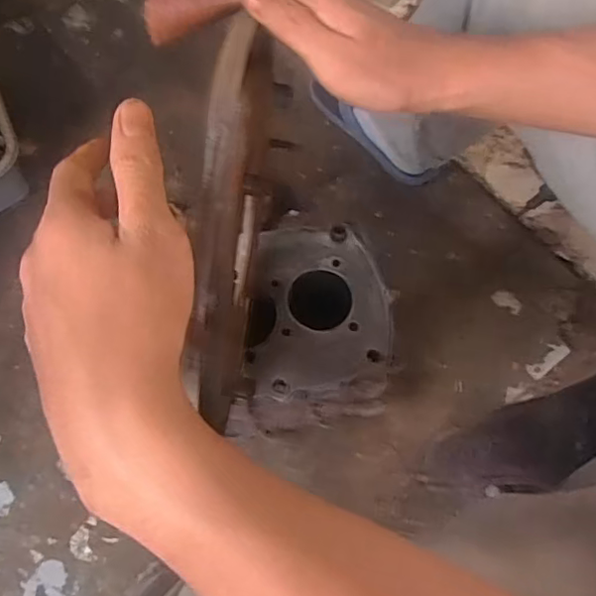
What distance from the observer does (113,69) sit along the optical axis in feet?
3.229

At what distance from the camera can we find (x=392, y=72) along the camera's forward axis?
1.004ft

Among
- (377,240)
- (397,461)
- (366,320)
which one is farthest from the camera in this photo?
(377,240)

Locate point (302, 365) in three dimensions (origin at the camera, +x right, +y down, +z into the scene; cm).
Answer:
(0.3, 6.1, 53.7)

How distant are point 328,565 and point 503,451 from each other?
418 mm

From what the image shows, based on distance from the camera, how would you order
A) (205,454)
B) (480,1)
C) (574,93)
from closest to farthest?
(205,454) → (574,93) → (480,1)

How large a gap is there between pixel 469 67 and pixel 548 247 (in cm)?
61.2

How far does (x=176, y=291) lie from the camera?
20.7 cm

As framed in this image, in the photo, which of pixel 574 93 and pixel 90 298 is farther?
pixel 574 93

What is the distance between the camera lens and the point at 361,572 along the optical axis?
20.0cm

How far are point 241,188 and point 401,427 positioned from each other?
0.517 meters

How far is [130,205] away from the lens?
214mm

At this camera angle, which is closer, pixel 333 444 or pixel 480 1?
pixel 480 1

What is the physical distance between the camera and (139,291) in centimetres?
20.1

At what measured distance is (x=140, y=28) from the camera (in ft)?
3.349

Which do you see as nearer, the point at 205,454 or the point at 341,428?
the point at 205,454

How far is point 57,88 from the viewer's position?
989 millimetres

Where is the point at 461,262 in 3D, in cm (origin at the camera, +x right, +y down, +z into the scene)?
(23.2, -5.3, 84.4)

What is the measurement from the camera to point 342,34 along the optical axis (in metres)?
0.297

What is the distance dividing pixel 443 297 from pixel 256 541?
688 millimetres

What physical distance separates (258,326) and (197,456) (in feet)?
1.180

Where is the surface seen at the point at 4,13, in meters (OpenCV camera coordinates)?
(-0.591, -0.574, 1.078)

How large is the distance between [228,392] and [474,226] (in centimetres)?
62.0
